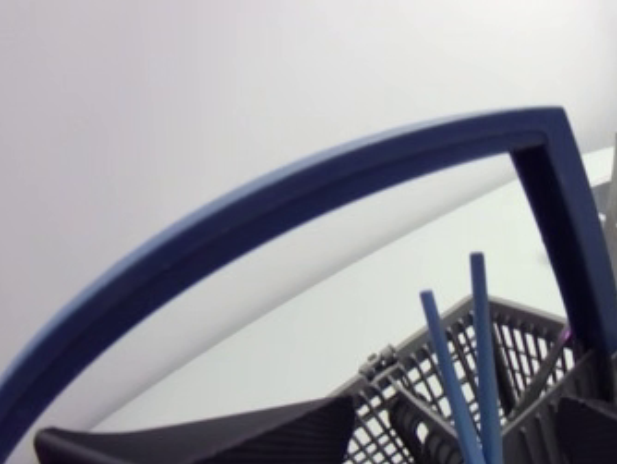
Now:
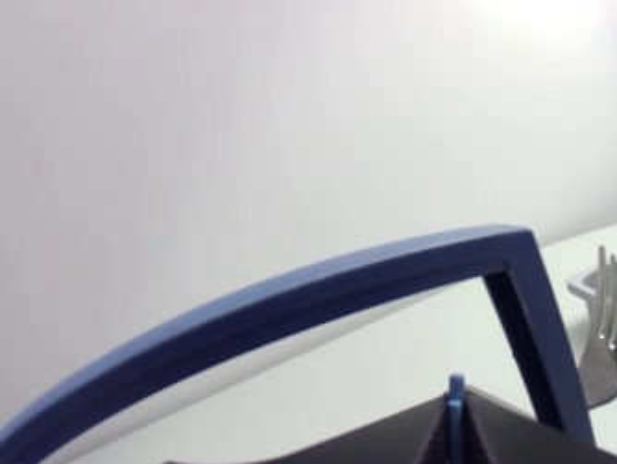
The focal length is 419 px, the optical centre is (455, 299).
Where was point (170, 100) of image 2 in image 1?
[140, 61]
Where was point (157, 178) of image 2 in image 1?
[133, 140]
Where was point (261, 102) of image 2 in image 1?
[233, 51]
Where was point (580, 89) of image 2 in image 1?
[557, 19]
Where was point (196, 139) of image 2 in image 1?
[170, 95]
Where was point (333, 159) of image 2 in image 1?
[311, 101]
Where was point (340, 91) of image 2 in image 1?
[314, 33]
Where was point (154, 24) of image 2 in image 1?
out of view
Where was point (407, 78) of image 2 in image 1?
[381, 15]
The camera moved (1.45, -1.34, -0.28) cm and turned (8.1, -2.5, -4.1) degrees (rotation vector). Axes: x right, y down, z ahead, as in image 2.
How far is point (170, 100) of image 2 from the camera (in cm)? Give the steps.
Same point in image 1: (140, 61)
Lens distortion: too large to triangulate
Depth ~ 42.3 cm
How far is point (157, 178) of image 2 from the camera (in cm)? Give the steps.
Same point in image 1: (133, 140)
Lens distortion: too large to triangulate
Depth ~ 44.5 cm
